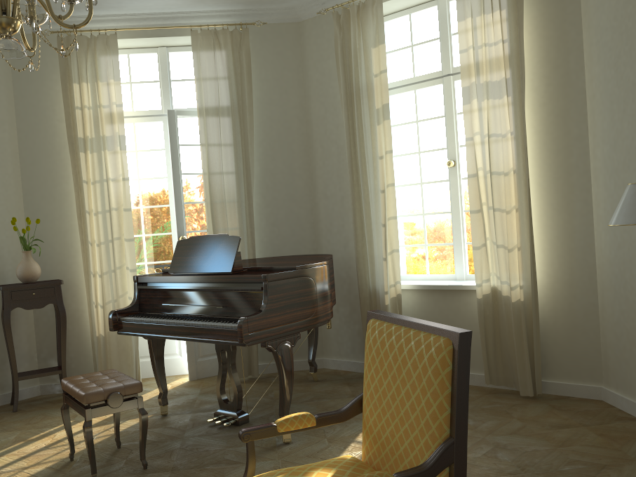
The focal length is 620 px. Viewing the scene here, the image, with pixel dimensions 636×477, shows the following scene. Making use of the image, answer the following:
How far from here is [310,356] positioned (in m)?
5.77

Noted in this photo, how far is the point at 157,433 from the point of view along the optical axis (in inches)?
180

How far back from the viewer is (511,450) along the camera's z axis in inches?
148

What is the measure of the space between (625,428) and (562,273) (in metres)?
1.23

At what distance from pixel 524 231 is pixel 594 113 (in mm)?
976

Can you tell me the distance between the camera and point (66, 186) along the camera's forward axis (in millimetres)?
6068

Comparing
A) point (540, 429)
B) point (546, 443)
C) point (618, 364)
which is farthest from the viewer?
point (618, 364)

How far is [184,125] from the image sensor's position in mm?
6237

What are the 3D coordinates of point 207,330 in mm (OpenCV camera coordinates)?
(-733, 610, 4110)

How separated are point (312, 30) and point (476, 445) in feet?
13.7

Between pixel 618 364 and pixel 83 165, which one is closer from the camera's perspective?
pixel 618 364

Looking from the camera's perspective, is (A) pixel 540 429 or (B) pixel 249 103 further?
(B) pixel 249 103

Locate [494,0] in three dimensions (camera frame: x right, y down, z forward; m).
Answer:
(1.35, -1.82, 4.77)

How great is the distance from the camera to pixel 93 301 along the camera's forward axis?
594 centimetres

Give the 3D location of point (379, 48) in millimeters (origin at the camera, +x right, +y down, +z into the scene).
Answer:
(540, -1658, 5458)

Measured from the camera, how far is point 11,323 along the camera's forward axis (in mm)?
5892

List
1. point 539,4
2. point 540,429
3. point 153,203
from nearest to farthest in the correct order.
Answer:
1. point 540,429
2. point 539,4
3. point 153,203

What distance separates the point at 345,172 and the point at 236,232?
3.96 ft

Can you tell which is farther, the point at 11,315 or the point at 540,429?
the point at 11,315

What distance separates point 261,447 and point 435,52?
3.72 metres

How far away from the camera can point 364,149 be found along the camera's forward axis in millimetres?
5673

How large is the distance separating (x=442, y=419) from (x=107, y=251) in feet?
15.4

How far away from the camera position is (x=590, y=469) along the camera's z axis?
11.1 feet
